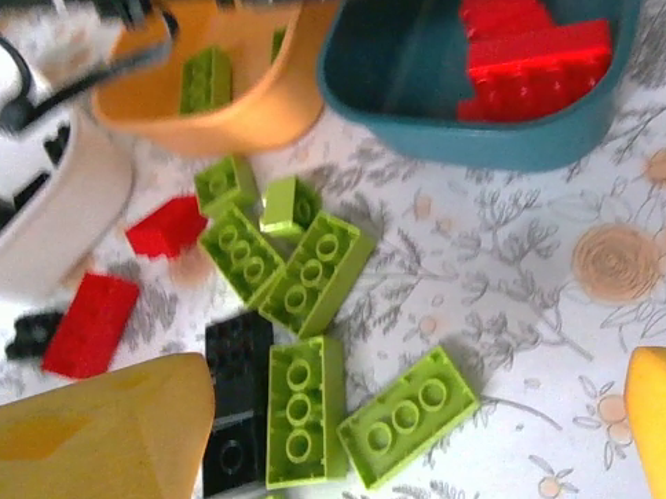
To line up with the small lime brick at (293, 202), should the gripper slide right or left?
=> left
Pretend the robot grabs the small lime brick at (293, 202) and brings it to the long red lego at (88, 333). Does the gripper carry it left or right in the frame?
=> left
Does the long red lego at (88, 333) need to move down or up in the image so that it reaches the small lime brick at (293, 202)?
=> up
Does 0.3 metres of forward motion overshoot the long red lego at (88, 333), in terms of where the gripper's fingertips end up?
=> yes
